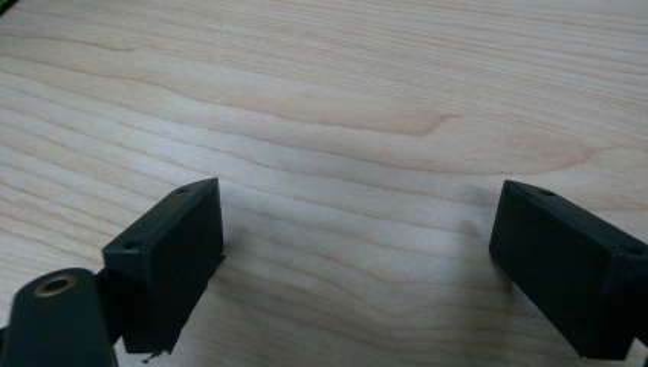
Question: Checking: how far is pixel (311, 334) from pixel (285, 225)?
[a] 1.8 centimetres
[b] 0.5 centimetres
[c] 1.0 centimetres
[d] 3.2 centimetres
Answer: [d]

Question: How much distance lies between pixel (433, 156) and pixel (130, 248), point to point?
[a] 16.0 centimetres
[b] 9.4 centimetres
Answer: [b]

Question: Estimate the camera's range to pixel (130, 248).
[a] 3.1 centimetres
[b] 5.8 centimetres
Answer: [b]

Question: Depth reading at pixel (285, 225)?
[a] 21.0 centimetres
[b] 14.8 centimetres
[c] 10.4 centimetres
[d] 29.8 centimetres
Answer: [c]

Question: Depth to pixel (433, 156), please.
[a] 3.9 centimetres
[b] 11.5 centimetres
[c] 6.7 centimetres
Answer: [b]

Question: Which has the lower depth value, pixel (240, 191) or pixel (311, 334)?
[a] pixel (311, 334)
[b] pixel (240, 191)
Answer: [a]

